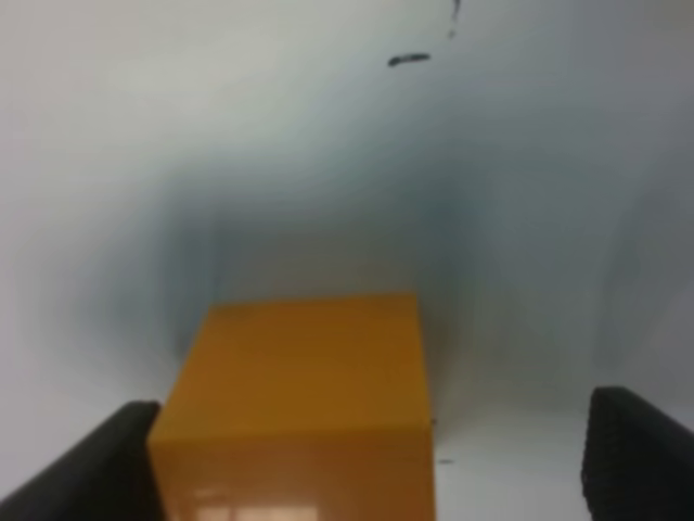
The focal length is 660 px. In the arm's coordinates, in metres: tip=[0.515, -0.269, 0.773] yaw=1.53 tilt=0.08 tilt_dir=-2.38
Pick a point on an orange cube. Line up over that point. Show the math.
Orange cube: pixel (297, 401)
Going straight down, the gripper lands at: (363, 426)
Error right in the picture: about -0.011 m
Error up in the picture: about 0.016 m
Picture right, in the arm's axes = (cos(yaw), sin(yaw)) = (cos(1.53), sin(1.53)) = (0.041, 0.999)
Picture up, in the arm's axes = (-sin(yaw), cos(yaw)) = (-0.999, 0.041)
Move = error right * picture right + error up * picture up = -0.011 * (0.041, 0.999) + 0.016 * (-0.999, 0.041) = (-0.016, -0.010) m
Goal = tip + move = (0.515, -0.269) + (-0.016, -0.010) = (0.499, -0.279) m
Distance to move = sqrt((-0.016)^2 + (-0.010)^2) = 0.019 m
Already lined up (within 0.02 m)? 0.019 < 0.02, so yes
